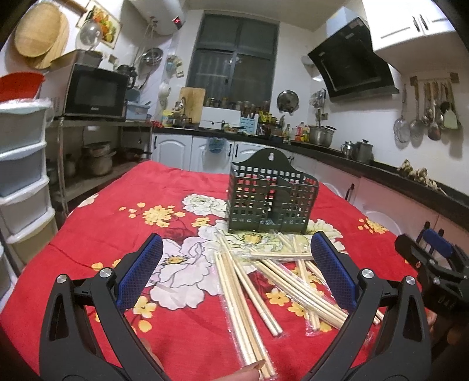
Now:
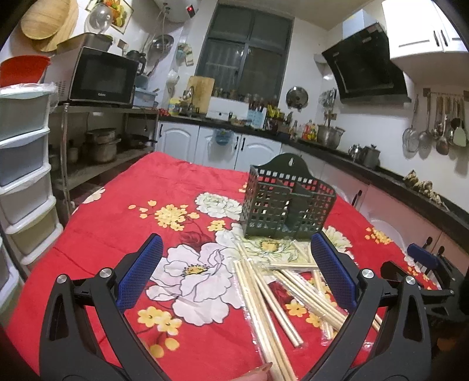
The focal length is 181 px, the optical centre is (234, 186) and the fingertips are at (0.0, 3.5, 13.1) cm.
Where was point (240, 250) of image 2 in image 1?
[222, 242]
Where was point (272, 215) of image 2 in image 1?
[253, 208]
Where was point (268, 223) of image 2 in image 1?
[250, 217]
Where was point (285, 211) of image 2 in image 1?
[269, 205]
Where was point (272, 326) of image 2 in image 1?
[249, 313]
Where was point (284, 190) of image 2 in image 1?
[263, 182]
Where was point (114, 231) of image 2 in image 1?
[104, 230]
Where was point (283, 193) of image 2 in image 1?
[262, 185]
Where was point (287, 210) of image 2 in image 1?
[272, 205]
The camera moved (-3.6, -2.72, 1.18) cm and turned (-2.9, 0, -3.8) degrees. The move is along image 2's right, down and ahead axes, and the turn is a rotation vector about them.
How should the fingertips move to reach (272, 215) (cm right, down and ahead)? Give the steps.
Match in image 1: (253, 208)
Lens distortion: small
With the camera's turn undone = (253, 208) rotated by (2.9, 0, 3.8) degrees = (252, 200)
Disparity in x = 252 - 272 = -20 px
Pixels from centre = 252 - 234 = 18 px
Depth = (focal length · move right - pixels from centre · move ahead) / disparity = (181 · (-3.6) - 18 · 1.18) / (-20) = (-651.6 - 21.24) / (-20) = -672.84 / (-20) = 33.6 cm
Right of the camera ≈ 7.2 cm
Down from the camera ≈ 5.5 cm
From the fingertips = (right, down, depth) - fingertips = (7.2, 5.5, 33.6) - (0.0, 3.5, 13.1) = (7.2, 2.0, 20.5) cm
Would the fingertips close on that exact spot? no
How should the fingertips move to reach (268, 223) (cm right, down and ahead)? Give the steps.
Match in image 1: (250, 217)
Lens distortion: small
With the camera's turn undone = (250, 217) rotated by (2.9, 0, 3.8) degrees = (248, 209)
Disparity in x = 248 - 268 = -20 px
Pixels from centre = 248 - 234 = 14 px
Depth = (focal length · move right - pixels from centre · move ahead) / disparity = (181 · (-3.6) - 14 · 1.18) / (-20) = (-651.6 - 16.52) / (-20) = -668.12 / (-20) = 33.4 cm
Right of the camera ≈ 6.4 cm
Down from the camera ≈ 7.0 cm
From the fingertips = (right, down, depth) - fingertips = (6.4, 7.0, 33.4) - (0.0, 3.5, 13.1) = (6.4, 3.5, 20.3) cm
Would the fingertips close on that exact spot? no
